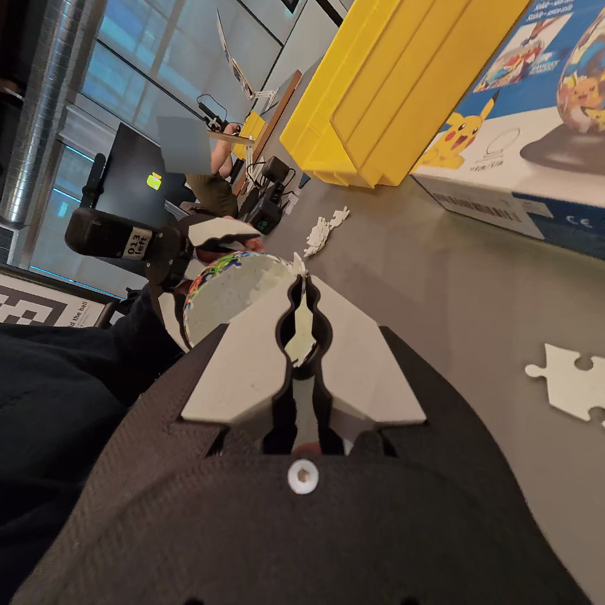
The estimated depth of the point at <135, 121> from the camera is 3884 mm.
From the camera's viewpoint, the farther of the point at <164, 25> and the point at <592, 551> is the point at <164, 25>.
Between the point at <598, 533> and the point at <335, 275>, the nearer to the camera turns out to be the point at <598, 533>.
